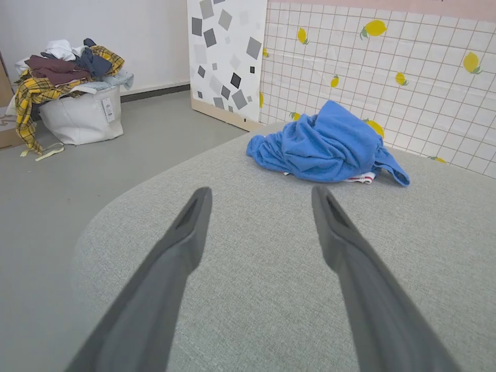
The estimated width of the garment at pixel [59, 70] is 103 millimeters.
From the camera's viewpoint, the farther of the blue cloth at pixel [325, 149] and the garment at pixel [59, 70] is the garment.
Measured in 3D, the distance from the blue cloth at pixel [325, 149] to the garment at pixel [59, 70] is 1178 millimeters.
